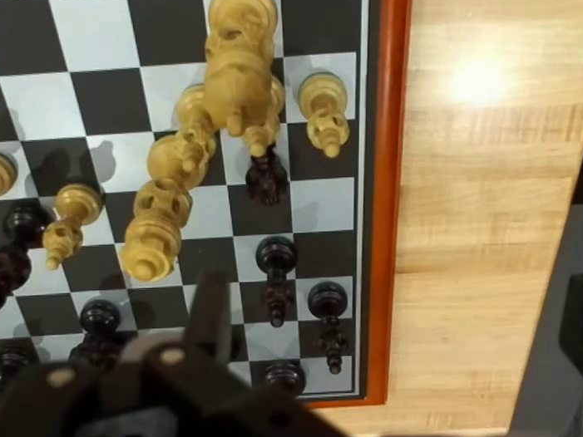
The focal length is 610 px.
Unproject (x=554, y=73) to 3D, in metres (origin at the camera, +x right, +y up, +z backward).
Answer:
(0.157, 0.087, -0.367)

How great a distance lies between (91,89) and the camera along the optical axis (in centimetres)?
34.3

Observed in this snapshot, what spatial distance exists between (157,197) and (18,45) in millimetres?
114

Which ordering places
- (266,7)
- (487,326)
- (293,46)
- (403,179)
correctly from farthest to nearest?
(487,326)
(403,179)
(293,46)
(266,7)

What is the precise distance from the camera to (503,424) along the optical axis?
54.3 centimetres

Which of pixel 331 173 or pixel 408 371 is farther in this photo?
pixel 408 371

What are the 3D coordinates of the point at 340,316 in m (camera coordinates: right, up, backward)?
(0.035, -0.070, -0.438)

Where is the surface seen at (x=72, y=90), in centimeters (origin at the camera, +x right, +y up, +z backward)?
(-12.3, 7.2, -34.3)

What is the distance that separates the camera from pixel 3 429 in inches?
3.62

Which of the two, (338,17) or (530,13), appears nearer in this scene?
(338,17)

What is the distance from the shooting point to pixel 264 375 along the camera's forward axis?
1.537 ft

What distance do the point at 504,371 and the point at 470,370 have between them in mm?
29

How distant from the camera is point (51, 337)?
445mm

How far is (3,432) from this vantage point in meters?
0.091

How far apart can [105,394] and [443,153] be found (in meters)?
0.322

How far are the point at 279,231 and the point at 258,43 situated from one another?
131 millimetres

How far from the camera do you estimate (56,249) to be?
33.2 centimetres

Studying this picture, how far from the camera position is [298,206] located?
1.275 ft

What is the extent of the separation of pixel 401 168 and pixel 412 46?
8.1 centimetres

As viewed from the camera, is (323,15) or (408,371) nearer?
(323,15)

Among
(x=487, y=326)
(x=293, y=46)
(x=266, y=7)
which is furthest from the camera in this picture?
(x=487, y=326)

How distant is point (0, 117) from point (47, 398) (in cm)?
29.6

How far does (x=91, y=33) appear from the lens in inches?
12.83
